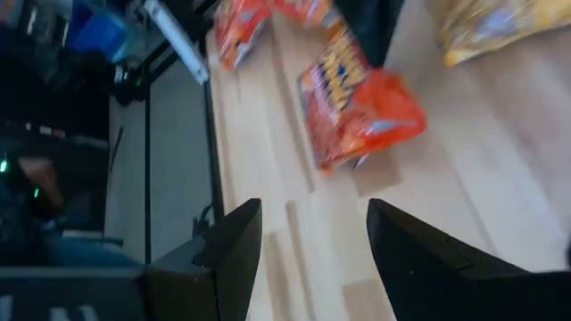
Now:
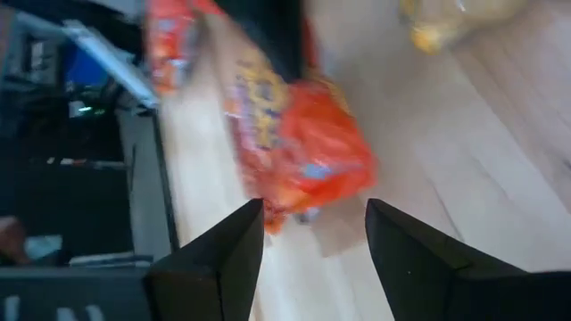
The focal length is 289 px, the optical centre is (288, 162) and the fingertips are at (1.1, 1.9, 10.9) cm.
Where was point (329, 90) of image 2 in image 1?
[396, 78]
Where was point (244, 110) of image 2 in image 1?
[319, 84]
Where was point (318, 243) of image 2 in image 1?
[357, 186]
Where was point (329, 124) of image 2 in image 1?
[394, 97]
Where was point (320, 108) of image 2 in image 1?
[389, 87]
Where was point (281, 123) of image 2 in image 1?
[357, 95]
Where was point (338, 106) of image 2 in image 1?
[403, 87]
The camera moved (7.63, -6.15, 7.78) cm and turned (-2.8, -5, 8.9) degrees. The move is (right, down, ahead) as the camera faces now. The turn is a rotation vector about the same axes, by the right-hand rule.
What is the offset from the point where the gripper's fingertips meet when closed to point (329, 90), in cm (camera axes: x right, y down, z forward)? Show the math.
Same point in image 1: (396, 78)
Lens distortion: small
Corrected for the turn = (396, 78) rotated by (2.8, 5, -8.9) degrees = (411, 40)
Shift in x = 411 - 329 = 82 px
Pixels from centre = 411 - 288 = 123 px
Depth = (focal length * move right - pixels from centre * move ahead) / shift = (289 * 7.63 - 123 * 7.78) / 82 = (2205.07 - 956.94) / 82 = 1248.13 / 82 = 15.2 cm
Right of the camera = (x - centre x) * depth / focal length = (329 - 288) * 15.2 / 289 = 2.2 cm
Down from the camera = (y - centre y) * depth / focal length = (90 - 162) * 15.2 / 289 = -3.8 cm
Offset = (right, down, depth) - fingertips = (2.2, -3.8, 15.2) - (1.1, 1.9, 10.9) = (1.1, -5.7, 4.3) cm
If I closed now, would that point be between the fingertips? no
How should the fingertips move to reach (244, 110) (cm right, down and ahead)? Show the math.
Same point in image 1: (319, 84)
Lens distortion: small
Corrected for the turn = (319, 84) rotated by (2.8, 5, -8.9) degrees = (331, 62)
Shift in x = 331 - 244 = 87 px
Pixels from centre = 331 - 288 = 43 px
Depth = (focal length * move right - pixels from centre * move ahead) / shift = (289 * 7.63 - 43 * 7.78) / 87 = (2205.07 - 334.54) / 87 = 1870.53 / 87 = 21.5 cm
Right of the camera = (x - centre x) * depth / focal length = (244 - 288) * 21.5 / 289 = -3.3 cm
Down from the camera = (y - centre y) * depth / focal length = (110 - 162) * 21.5 / 289 = -3.9 cm
Offset = (right, down, depth) - fingertips = (-3.3, -3.9, 21.5) - (1.1, 1.9, 10.9) = (-4.4, -5.8, 10.6) cm
If I closed now, would that point be between the fingertips? no
